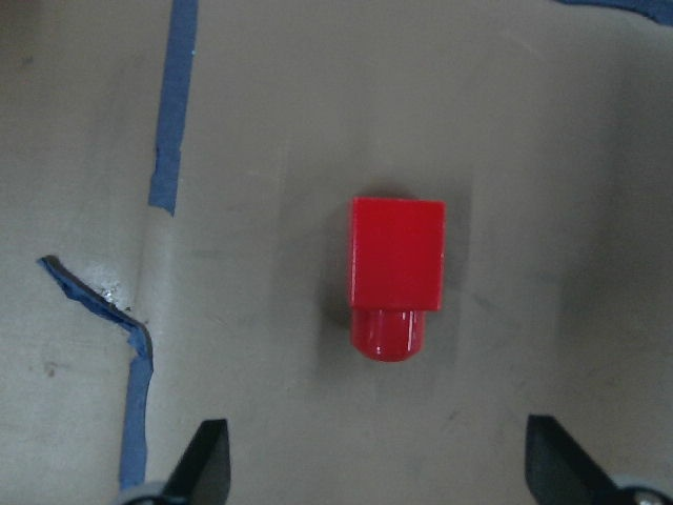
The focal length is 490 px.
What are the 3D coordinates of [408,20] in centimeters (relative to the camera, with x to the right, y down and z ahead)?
(2.7, -9.0, 18.9)

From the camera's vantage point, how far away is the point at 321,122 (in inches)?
7.48

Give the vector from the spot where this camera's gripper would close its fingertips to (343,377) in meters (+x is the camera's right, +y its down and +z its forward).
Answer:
(-0.010, -0.007, 0.038)

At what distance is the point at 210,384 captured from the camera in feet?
0.640

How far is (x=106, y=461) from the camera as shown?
0.640ft

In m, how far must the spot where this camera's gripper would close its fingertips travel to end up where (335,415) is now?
0.042

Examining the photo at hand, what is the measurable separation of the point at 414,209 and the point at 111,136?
11.8 cm

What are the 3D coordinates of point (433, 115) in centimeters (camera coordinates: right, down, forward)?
(3.7, -5.4, 19.2)

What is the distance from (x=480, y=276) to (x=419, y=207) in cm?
5.3

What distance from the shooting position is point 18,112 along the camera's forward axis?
0.183 metres

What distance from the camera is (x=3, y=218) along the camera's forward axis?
186mm

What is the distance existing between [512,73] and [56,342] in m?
0.208

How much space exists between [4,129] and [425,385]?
0.191 m

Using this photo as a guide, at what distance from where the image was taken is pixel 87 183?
18.7 cm

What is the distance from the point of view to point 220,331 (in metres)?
0.194

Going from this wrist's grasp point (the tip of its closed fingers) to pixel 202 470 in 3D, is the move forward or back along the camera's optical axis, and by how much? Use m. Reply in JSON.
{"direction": "back", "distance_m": 0.042}

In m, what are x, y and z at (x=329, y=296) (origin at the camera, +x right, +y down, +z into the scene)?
(-0.004, 0.017, 0.195)

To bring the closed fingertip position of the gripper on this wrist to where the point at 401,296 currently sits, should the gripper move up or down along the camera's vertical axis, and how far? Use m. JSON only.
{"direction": "up", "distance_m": 0.043}

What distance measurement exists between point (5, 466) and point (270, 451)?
0.346 ft

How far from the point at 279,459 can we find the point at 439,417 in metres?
0.068

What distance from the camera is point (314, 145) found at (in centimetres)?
19.0

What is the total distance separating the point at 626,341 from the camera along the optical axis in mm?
204
